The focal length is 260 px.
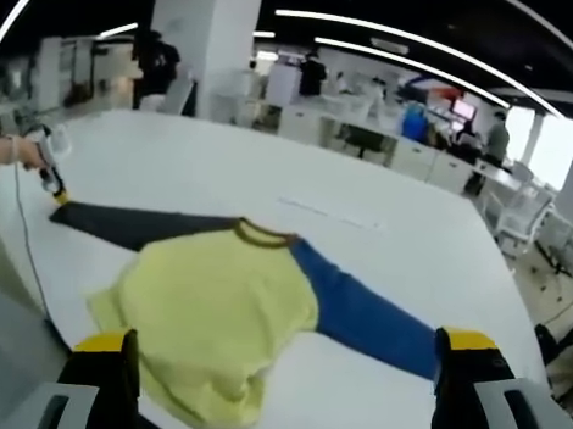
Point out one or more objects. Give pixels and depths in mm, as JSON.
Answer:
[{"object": "blue sleeve", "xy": [370, 318], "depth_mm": 378}, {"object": "shirt", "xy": [215, 322], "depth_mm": 326}]

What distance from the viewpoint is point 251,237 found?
51.4 cm

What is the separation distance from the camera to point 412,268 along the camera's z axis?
0.515 meters

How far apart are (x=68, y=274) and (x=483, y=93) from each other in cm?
747.2

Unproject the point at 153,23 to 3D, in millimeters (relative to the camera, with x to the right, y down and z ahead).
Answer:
(-1744, -2522, 2371)

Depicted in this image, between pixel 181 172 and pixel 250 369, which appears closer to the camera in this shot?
pixel 250 369

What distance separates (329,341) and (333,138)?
3.274m

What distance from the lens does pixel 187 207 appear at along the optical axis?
0.569 metres

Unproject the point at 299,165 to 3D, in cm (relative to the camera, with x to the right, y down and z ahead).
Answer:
(4.7, -18.1, 93.5)

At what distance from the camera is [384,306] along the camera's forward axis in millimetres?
405

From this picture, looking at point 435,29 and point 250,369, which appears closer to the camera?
point 250,369

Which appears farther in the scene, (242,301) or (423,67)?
(423,67)

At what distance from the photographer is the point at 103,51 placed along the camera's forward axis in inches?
155.73

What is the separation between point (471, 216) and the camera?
2.833 feet

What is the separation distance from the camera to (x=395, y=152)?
2246mm

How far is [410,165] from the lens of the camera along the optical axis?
222.3cm

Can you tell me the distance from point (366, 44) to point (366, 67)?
61.5 cm

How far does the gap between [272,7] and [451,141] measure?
4454mm
